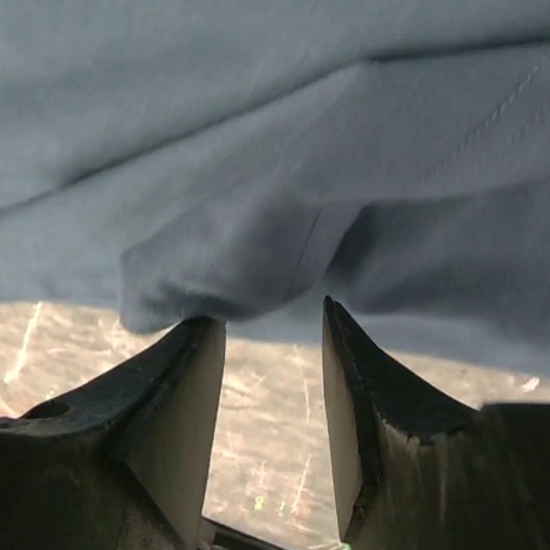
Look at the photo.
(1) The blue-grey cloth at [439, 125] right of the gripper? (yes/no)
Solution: yes
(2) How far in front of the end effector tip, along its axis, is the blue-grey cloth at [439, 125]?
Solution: about 17 millimeters
